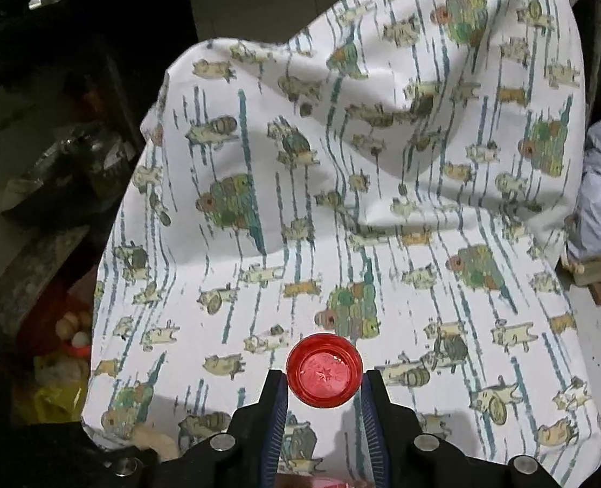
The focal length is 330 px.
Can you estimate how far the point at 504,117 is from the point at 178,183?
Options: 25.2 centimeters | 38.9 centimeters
38.9 centimeters
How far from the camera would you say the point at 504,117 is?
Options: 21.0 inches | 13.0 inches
13.0 inches
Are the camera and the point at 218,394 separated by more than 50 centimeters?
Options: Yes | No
No
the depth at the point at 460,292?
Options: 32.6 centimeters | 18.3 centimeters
32.6 centimeters
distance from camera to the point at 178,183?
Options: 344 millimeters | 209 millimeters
344 millimeters
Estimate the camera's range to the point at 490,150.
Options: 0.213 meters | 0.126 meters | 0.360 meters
0.360 meters
